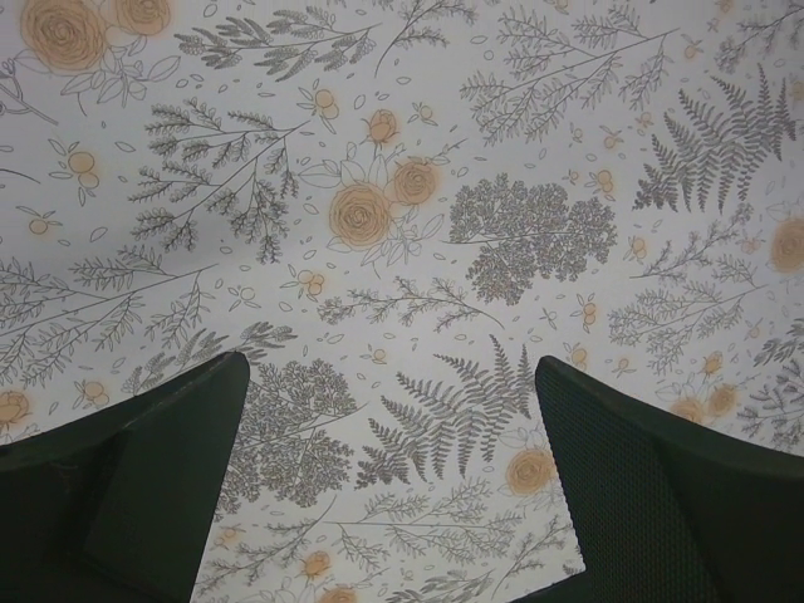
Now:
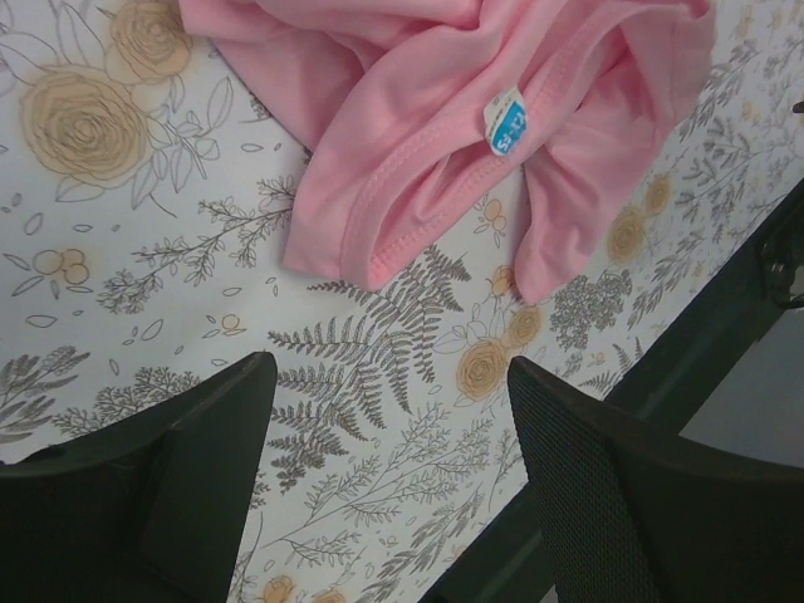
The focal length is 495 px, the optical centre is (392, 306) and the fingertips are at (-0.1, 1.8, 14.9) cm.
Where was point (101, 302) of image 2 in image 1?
[318, 310]
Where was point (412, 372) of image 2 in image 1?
[477, 447]
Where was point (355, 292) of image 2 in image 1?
[462, 371]
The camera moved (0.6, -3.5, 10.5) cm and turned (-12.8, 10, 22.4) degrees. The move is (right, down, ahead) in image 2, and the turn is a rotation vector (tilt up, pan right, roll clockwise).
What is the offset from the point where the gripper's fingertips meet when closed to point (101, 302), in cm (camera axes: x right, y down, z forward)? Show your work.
Match in image 1: (318, 310)
Lens distortion: small
With the camera's turn undone = (318, 310) rotated by (12.8, -10, -22.4) degrees = (212, 246)
Parallax in x = 212 - 101 = 111 px
Pixels from centre = 212 - 392 = -180 px
Depth = (focal length * move right - pixels from centre * move ahead) / parallax = (495 * 0.6 - (-180) * 10.5) / 111 = (297 - (-1890)) / 111 = 2187 / 111 = 19.7 cm
Right of the camera = (x - centre x) * depth / focal length = (101 - 392) * 19.7 / 495 = -11.6 cm
Down from the camera = (y - centre y) * depth / focal length = (302 - 306) * 19.7 / 495 = -0.2 cm
Offset = (right, down, depth) - fingertips = (-11.6, -0.2, 19.7) - (-0.1, 1.8, 14.9) = (-11.5, -2.0, 4.8) cm
Would the fingertips close on that exact spot? no
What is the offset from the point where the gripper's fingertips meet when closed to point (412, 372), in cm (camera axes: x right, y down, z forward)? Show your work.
Match in image 1: (477, 447)
Lens distortion: small
With the camera's turn undone = (477, 447) rotated by (12.8, -10, -22.4) degrees = (414, 309)
Parallax in y = 309 - 372 = -63 px
Pixels from centre = 309 - 306 = 3 px
Depth = (focal length * move down - pixels from centre * move ahead) / parallax = (495 * (-3.5) - 3 * 10.5) / (-63) = (-1732.5 - 31.5) / (-63) = -1764 / (-63) = 28.0 cm
Right of the camera = (x - centre x) * depth / focal length = (412 - 392) * 28.0 / 495 = 1.1 cm
Down from the camera = (y - centre y) * depth / focal length = (372 - 306) * 28.0 / 495 = 3.7 cm
Offset = (right, down, depth) - fingertips = (1.1, 3.7, 28.0) - (-0.1, 1.8, 14.9) = (1.2, 1.9, 13.1) cm
Would the fingertips close on that exact spot? no
